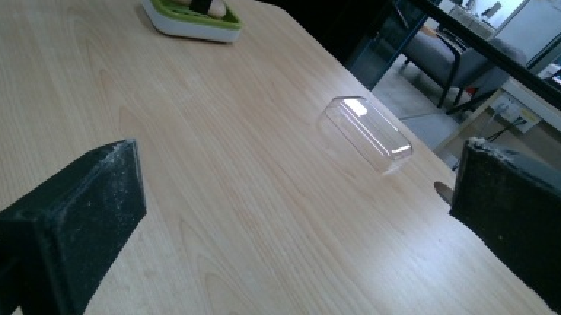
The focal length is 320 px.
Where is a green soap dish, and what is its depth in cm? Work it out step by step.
Location: (177, 21)
Opposite edges: (141, 0), (238, 33)
Apparent size = √((238 - 141)² + (33 - 0)²) = 102 px
Actual size ≈ 13.5 cm
Depth = focal length · actual size / apparent size = 320 · 13.5 / 102 = 42.4 cm
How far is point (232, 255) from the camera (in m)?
0.237
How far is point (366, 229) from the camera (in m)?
0.323
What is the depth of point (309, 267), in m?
0.260
